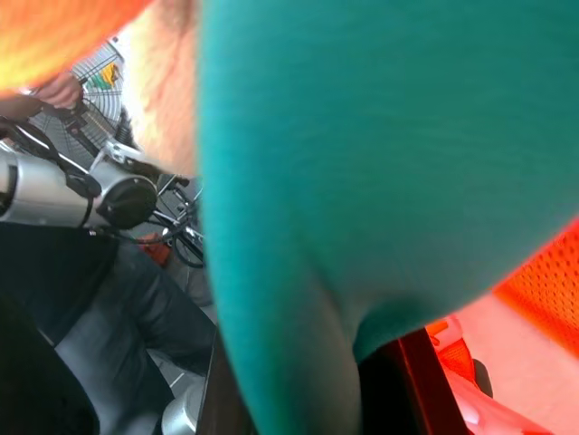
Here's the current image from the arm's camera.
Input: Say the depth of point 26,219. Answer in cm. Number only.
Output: 32.1
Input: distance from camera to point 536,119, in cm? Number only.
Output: 5.3
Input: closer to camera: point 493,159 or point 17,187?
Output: point 493,159
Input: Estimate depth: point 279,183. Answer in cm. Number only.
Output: 5.5
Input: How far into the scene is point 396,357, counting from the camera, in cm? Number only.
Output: 6.2
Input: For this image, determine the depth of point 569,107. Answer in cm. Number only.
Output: 5.2
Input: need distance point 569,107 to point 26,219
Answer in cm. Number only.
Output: 38.6
